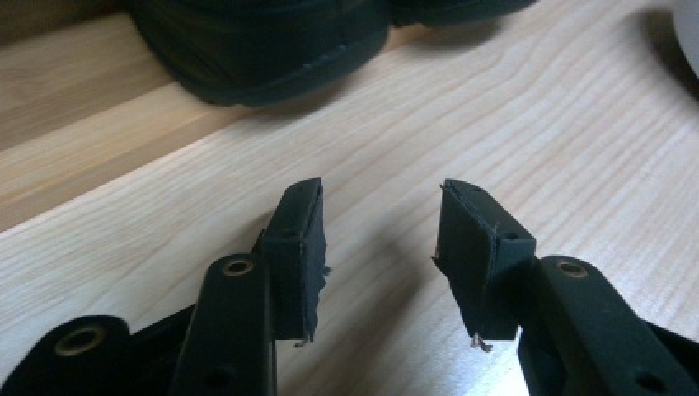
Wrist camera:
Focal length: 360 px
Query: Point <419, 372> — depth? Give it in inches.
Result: 4.0 in
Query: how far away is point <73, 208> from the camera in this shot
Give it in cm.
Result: 11.6 cm
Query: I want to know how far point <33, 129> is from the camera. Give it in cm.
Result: 12.2 cm
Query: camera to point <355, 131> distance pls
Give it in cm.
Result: 14.0 cm
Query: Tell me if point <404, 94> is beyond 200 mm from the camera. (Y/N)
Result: N
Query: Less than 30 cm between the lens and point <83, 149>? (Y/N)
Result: Y
